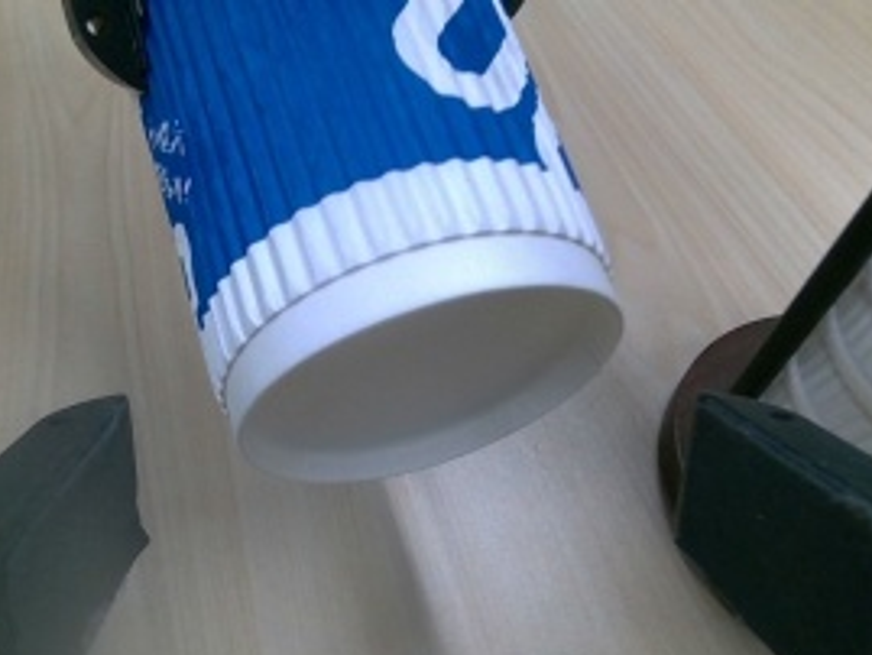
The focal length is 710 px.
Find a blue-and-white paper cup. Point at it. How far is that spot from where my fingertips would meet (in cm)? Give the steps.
Where the fingertips would meet: at (401, 429), depth ≈ 11.2 cm
Blue-and-white paper cup: at (390, 251), depth ≈ 7.8 cm
Forward = object depth - fingertip depth = 7.8 - 11.2 = -3.4 cm
Right of the fingertips ≈ -0.4 cm
Down from the fingertips ≈ -2.2 cm
Total distance = sqrt(forward^2 + right^2 + down^2) = sqrt((-3.4)^2 + (-0.4)^2 + (-2.2)^2) = 4.1 cm
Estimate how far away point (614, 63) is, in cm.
30.1
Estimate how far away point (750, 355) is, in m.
0.196
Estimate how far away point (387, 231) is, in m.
0.079
